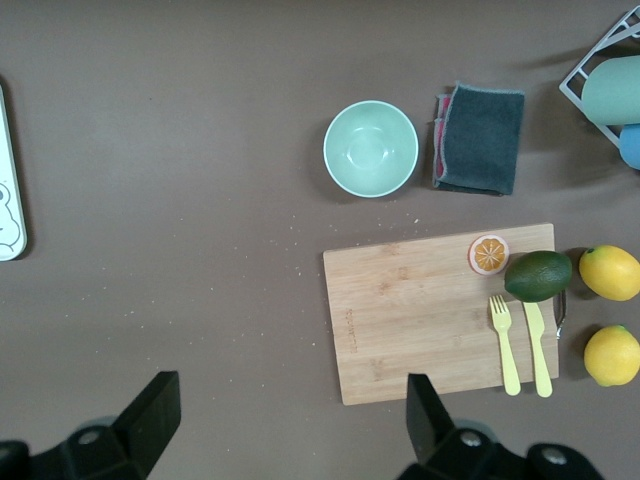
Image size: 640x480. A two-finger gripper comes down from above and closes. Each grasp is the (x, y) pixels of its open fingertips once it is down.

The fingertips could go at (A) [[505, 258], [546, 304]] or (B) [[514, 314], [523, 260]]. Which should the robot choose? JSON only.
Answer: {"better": "A", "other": "finger_hits_object"}

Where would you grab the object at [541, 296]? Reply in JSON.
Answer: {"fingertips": [[532, 305], [533, 244]]}

